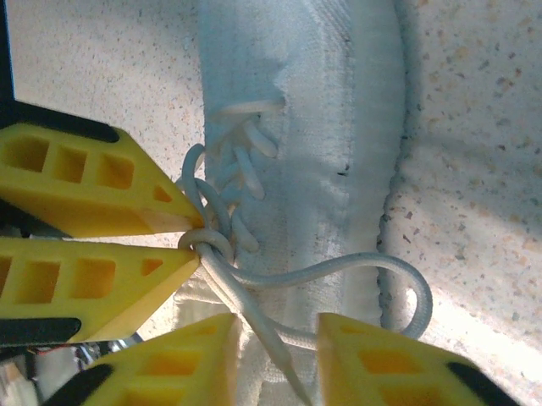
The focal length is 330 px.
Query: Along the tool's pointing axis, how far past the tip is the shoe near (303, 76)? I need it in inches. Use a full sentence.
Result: The forward distance from the fingertips along the gripper's pointing direction to the shoe near (303, 76) is 2.5 inches.
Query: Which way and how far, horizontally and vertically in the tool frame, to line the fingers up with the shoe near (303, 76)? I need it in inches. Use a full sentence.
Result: The in-plane displacement from the gripper axis to the shoe near (303, 76) amounts to 0.4 inches right and 2.4 inches up.
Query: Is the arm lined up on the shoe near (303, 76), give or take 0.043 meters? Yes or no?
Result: No
